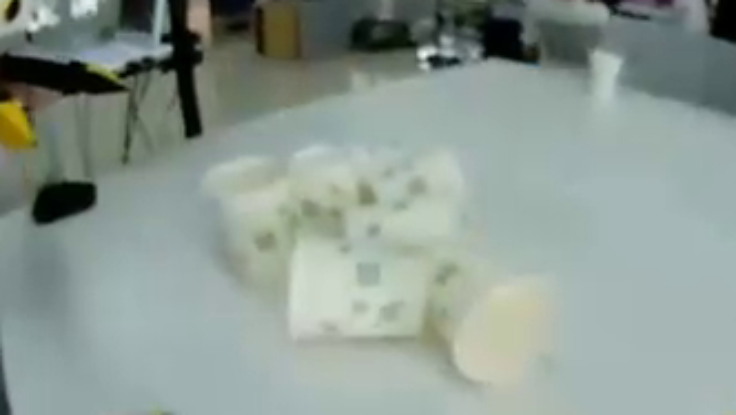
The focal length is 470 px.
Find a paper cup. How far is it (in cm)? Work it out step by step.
Position in the image: (351, 289)
Opposite edges: (289, 286), (428, 286)
Apparent size = 428 - 289 = 139 px
Real size ~ 8.5 cm
Distance from the camera = focal length * real size / apparent size = 470 * 8.5 / 139 = 28.7 cm
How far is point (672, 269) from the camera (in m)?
0.388
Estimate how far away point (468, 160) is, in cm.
58.7
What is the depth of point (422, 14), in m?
5.478
